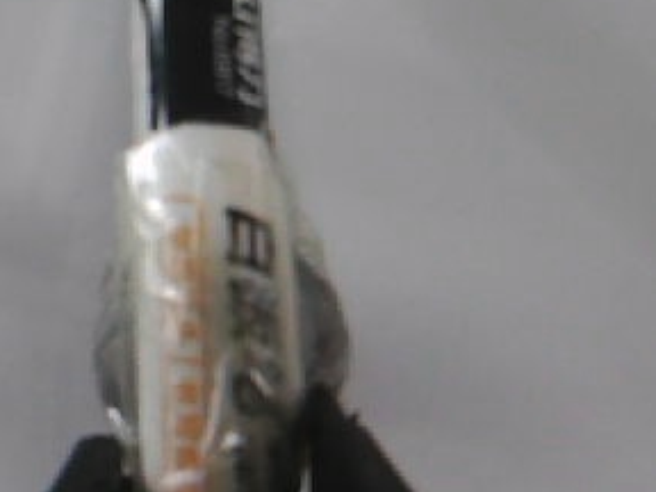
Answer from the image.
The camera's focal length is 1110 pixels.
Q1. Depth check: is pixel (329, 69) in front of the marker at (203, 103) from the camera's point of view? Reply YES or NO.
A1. NO

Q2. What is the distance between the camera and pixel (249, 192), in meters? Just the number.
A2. 0.116

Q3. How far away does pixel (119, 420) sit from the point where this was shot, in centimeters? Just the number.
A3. 11.4

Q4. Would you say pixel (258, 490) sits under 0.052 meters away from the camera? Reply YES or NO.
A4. NO

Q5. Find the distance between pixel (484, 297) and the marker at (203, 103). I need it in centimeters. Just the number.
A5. 10.0

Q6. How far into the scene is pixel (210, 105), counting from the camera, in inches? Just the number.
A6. 4.7

